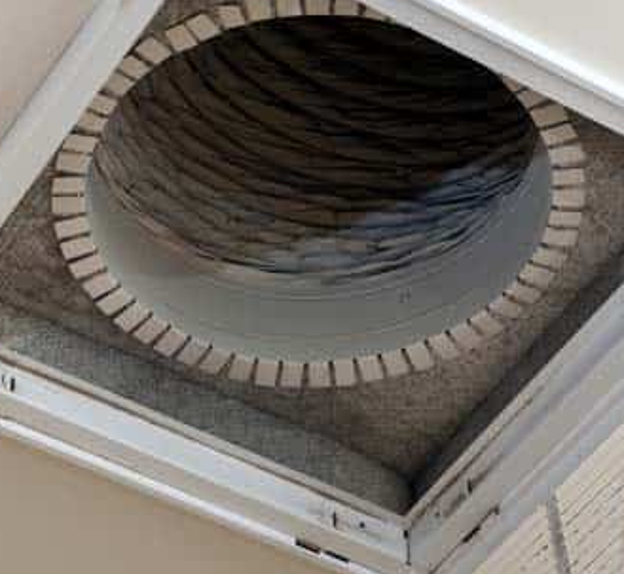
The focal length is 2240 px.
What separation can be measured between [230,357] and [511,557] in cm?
26

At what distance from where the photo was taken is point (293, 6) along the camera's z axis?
58.1 inches

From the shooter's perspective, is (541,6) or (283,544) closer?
(541,6)

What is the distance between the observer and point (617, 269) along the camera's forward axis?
1637 millimetres

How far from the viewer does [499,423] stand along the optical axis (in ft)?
5.60

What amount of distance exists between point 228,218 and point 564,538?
0.35 metres

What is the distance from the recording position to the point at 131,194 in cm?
166

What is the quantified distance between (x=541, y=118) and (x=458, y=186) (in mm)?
169

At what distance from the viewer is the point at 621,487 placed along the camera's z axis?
160cm

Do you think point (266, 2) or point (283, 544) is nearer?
point (266, 2)

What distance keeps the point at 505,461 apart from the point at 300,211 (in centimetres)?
25

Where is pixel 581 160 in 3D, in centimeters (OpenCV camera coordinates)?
(19, -9, 156)

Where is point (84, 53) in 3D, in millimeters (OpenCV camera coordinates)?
(-147, -150, 1462)

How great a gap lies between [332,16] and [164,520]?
436 millimetres

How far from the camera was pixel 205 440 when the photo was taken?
5.72 ft

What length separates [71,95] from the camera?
1484mm

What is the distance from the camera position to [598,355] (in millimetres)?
1640

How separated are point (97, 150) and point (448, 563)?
0.43 metres

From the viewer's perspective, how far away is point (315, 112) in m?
1.67

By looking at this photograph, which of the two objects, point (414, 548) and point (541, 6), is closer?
point (541, 6)

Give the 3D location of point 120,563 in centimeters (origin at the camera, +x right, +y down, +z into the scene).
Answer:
(-15, 22, 180)
